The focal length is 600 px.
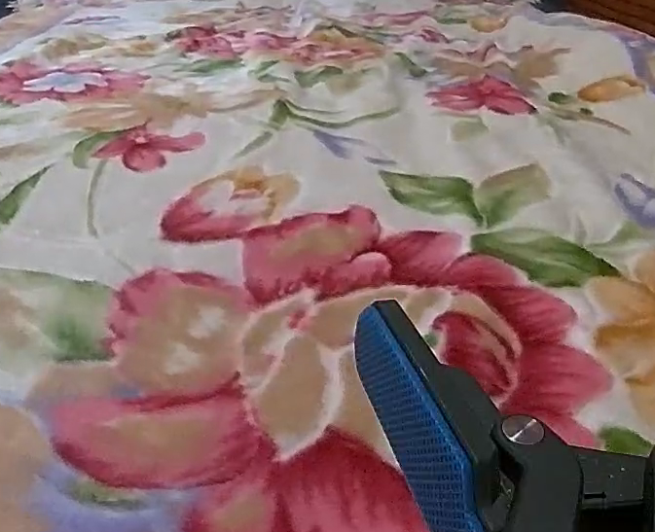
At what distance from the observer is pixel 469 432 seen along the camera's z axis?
8.4 cm

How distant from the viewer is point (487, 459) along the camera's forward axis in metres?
0.080

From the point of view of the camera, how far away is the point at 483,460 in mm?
79

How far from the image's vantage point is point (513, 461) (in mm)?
80

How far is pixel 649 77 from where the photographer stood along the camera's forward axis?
22.46 inches

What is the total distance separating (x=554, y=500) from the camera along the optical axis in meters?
0.072

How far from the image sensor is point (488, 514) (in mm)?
74

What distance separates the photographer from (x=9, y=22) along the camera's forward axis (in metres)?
1.027
